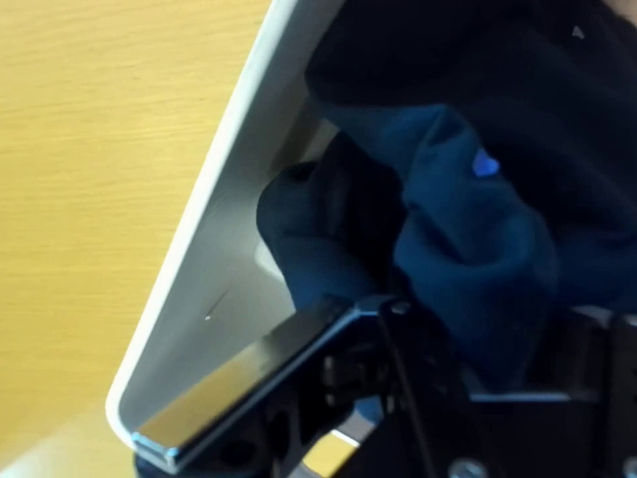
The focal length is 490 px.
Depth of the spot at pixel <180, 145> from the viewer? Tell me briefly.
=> The camera is separated from the spot at pixel <180, 145> by 35.4 centimeters.
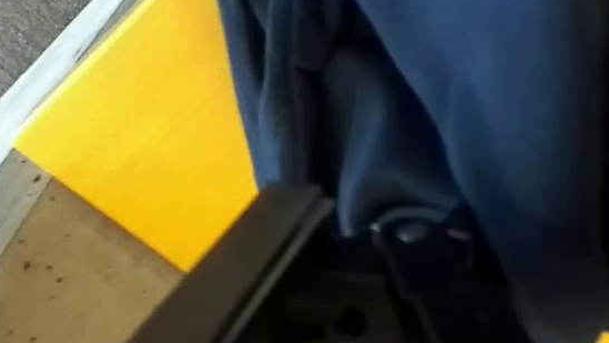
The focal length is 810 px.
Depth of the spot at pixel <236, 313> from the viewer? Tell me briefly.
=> The camera is separated from the spot at pixel <236, 313> by 10.8 centimeters.
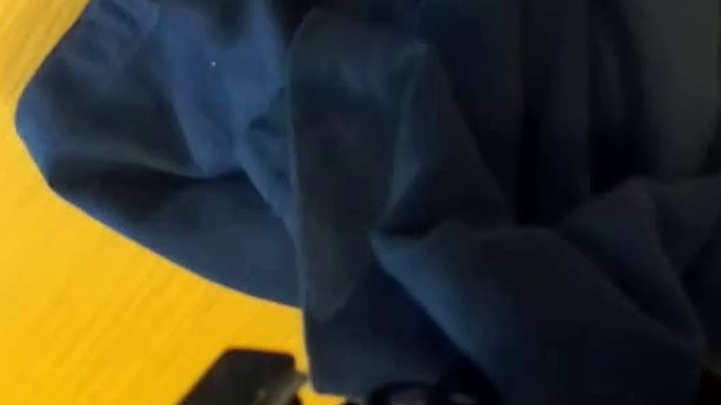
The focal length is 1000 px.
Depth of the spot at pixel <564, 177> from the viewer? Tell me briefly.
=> The camera is separated from the spot at pixel <564, 177> by 19.4 centimeters.
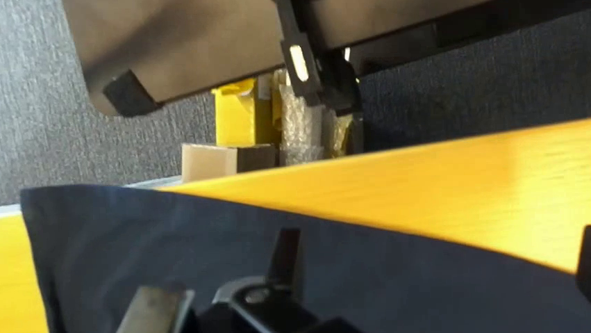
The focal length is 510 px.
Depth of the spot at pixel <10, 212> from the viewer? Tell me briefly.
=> The camera is separated from the spot at pixel <10, 212> by 40.0 centimeters.
